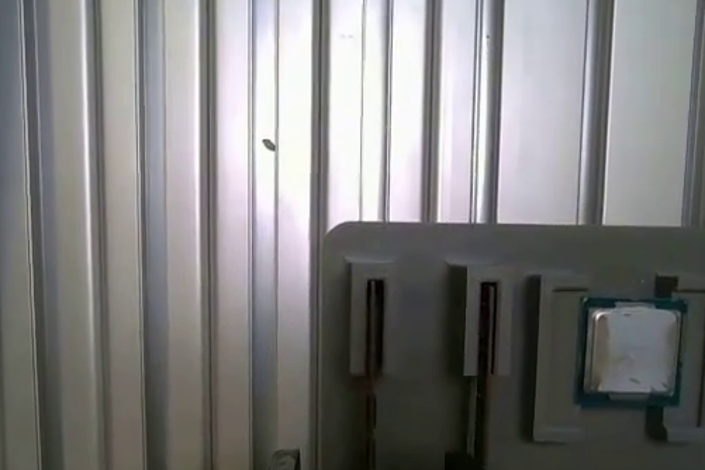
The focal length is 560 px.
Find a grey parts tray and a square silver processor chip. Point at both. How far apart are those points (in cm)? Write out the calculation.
Grey parts tray: at (477, 332), depth ≈ 18.3 cm
Square silver processor chip: at (633, 339), depth ≈ 18.7 cm
Difference across the image ≈ 5.4 cm
Depth difference = 18.7 − 18.3 = 0.4 cm
Straight-line distance = √(difference across the image² + depth difference²) = √(5.4² + 0.4²) = 5.4 cm
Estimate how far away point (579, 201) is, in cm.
20.1
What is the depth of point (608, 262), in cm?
19.4
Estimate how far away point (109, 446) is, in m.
0.21
